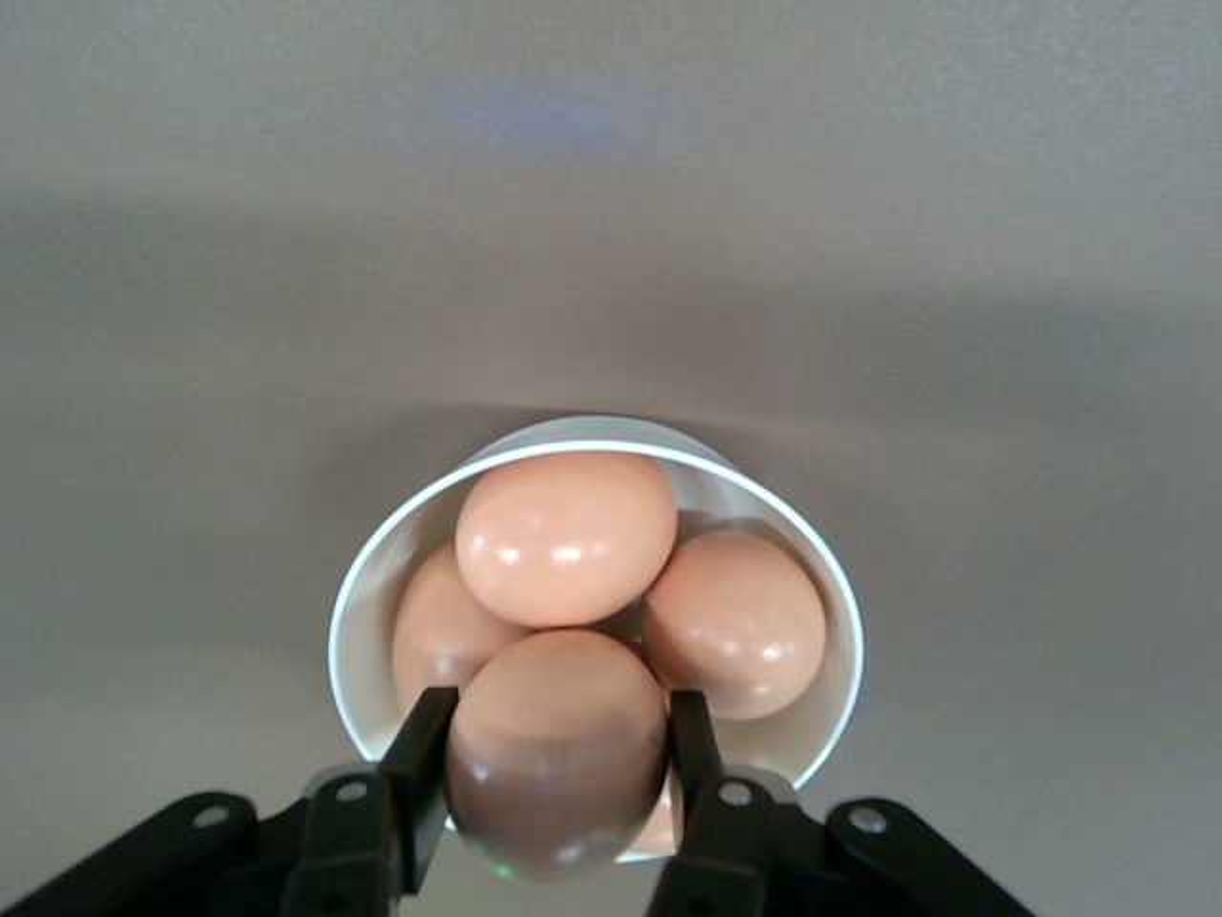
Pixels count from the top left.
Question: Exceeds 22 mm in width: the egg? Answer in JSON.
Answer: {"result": true}

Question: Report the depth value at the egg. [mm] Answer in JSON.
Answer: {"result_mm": 128}

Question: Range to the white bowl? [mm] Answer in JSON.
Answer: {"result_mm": 168}

